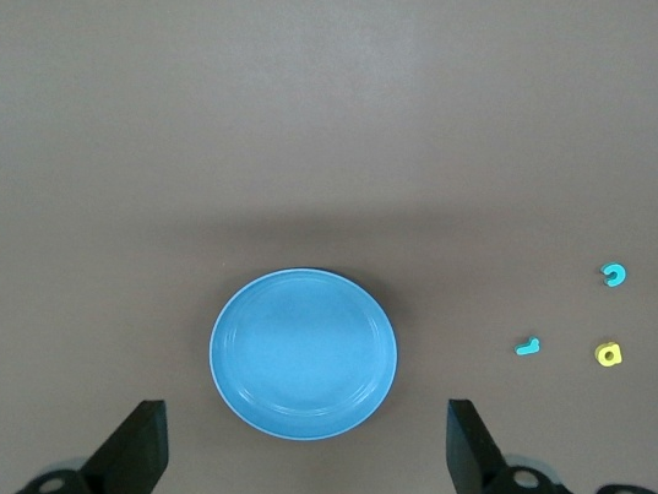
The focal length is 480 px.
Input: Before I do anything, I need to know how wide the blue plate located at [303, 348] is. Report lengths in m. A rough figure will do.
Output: That'd be about 0.20 m.
